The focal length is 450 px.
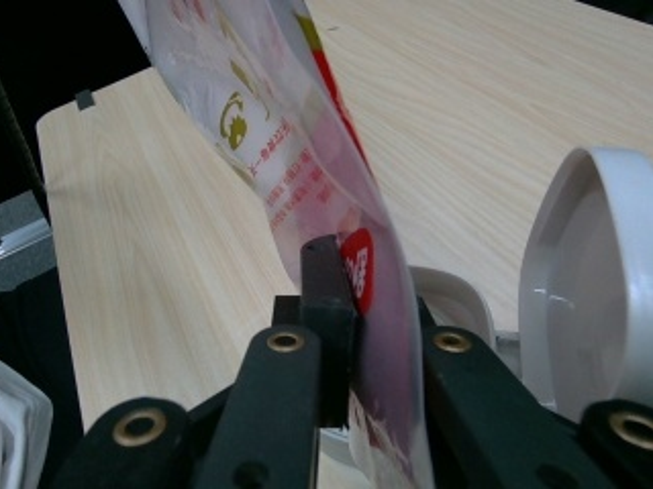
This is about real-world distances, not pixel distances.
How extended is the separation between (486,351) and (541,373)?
3.47 inches

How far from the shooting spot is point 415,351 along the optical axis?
71mm

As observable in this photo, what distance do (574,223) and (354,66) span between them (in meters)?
0.398

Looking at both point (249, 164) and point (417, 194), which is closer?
point (249, 164)

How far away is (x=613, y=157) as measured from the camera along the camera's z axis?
10.7cm

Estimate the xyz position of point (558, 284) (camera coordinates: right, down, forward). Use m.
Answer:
(0.077, 0.013, 0.151)

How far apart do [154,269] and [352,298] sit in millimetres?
300

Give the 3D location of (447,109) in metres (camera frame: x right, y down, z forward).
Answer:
(0.112, -0.126, 0.416)

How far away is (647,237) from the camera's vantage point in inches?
3.57

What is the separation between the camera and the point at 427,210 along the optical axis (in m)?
0.342

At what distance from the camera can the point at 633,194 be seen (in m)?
0.098

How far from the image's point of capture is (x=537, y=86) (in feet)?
1.362

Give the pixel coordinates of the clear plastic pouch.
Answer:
(323, 172)

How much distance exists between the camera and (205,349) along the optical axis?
29.6 cm

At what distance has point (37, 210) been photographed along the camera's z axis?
4.417 feet

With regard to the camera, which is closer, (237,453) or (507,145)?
(237,453)

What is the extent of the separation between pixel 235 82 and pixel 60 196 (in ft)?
1.221

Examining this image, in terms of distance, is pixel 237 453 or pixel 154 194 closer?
pixel 237 453
